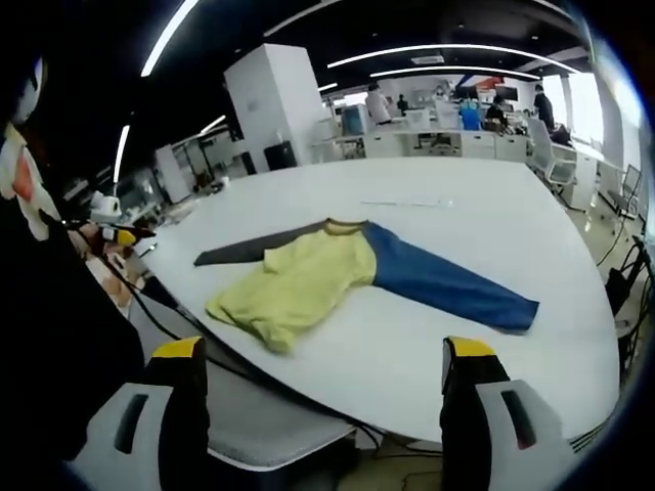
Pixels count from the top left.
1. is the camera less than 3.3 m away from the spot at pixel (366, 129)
Yes.
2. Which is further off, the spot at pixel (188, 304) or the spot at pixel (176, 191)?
Between the spot at pixel (188, 304) and the spot at pixel (176, 191), the greater distance from the camera belongs to the spot at pixel (176, 191).
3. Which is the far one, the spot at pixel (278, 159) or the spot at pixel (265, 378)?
Between the spot at pixel (278, 159) and the spot at pixel (265, 378), the greater distance from the camera belongs to the spot at pixel (278, 159).
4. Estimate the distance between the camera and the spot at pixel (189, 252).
The depth of the spot at pixel (189, 252) is 0.77 m.
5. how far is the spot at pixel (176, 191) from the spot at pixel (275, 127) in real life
In the real scene, the spot at pixel (275, 127) and the spot at pixel (176, 191) are separated by 4.02 m, point to point.
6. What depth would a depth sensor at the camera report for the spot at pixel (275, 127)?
The z-distance from the camera to the spot at pixel (275, 127) is 2.80 m.
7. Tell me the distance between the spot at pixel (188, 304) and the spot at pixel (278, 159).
Taking depth into account, the spot at pixel (188, 304) and the spot at pixel (278, 159) are 2.75 m apart.
